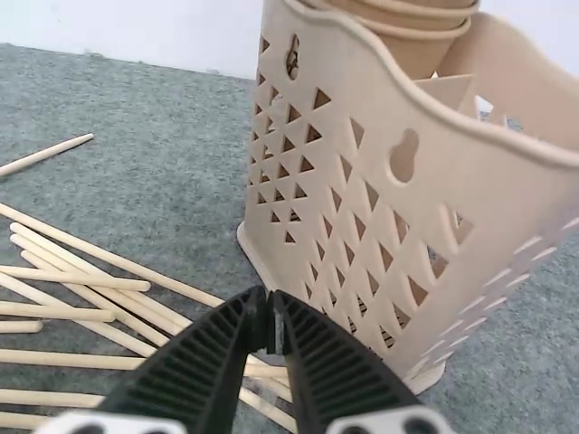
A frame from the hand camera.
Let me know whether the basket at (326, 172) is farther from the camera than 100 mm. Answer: Yes
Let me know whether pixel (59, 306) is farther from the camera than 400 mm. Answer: No
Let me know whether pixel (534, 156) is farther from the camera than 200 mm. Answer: No
